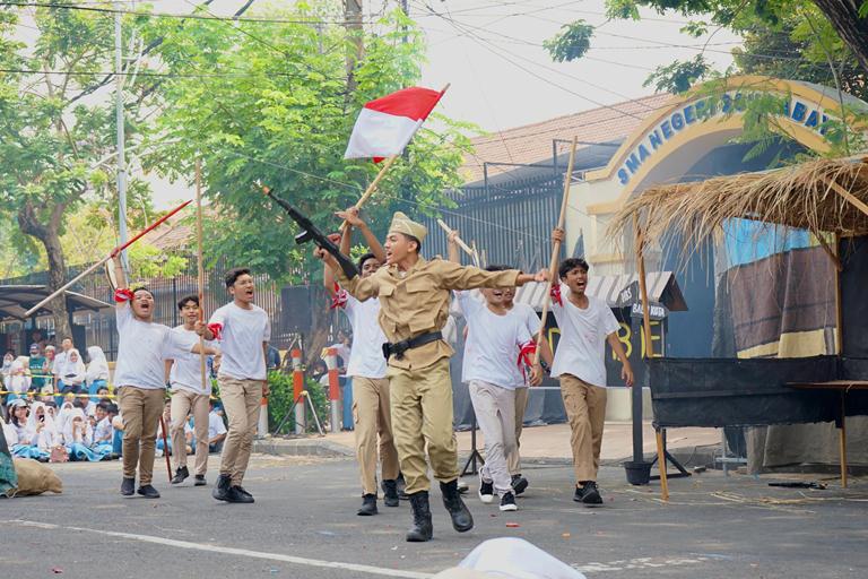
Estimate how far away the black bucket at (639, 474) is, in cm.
1218.8
